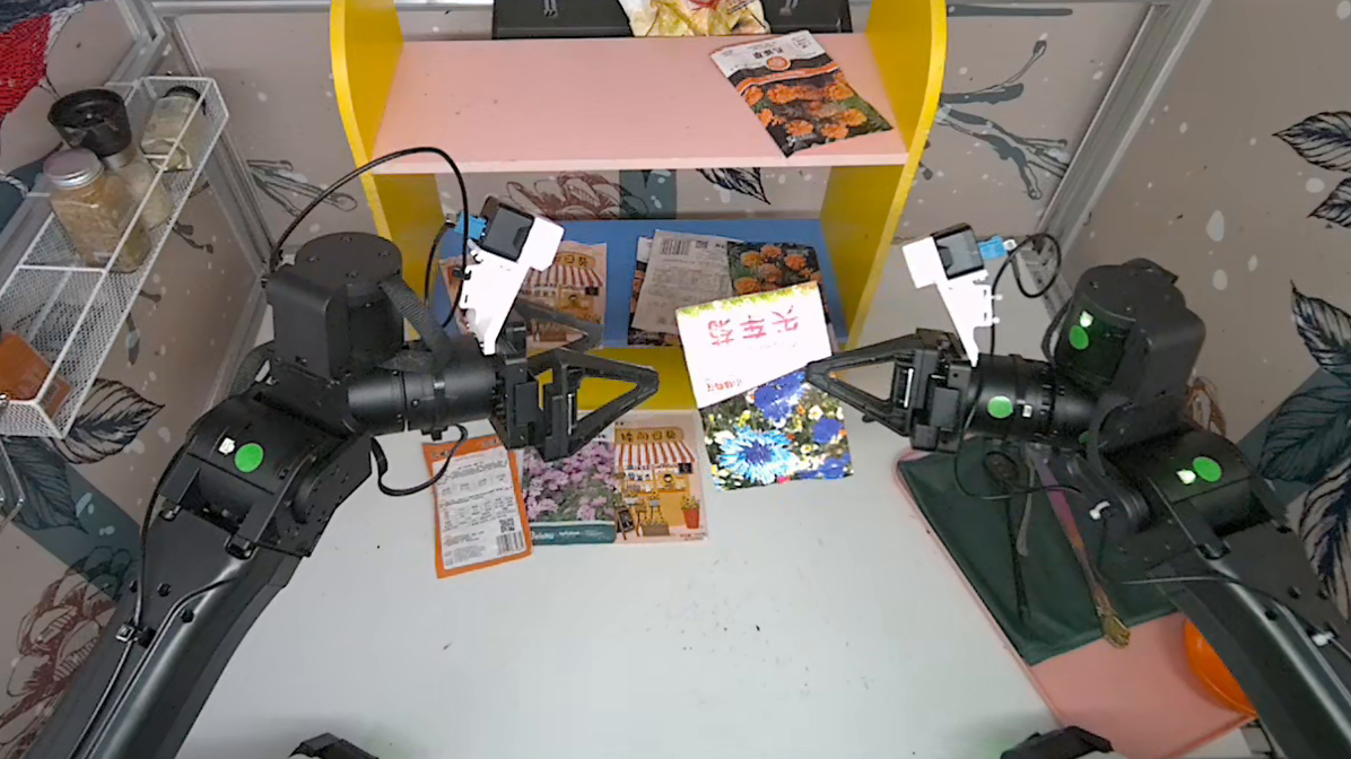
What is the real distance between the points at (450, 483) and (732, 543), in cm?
33.9
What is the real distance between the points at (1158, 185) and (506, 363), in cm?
96.6
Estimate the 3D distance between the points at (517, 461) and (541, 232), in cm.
54.7
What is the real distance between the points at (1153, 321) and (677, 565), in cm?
57.6
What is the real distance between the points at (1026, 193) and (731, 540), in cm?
72.6
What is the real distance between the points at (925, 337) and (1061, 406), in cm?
9.6
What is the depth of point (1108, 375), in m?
0.501
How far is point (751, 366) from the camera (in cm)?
60.1
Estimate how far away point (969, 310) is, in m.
0.553
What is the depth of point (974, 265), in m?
0.544
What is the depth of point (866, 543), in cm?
93.5
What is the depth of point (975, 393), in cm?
54.5
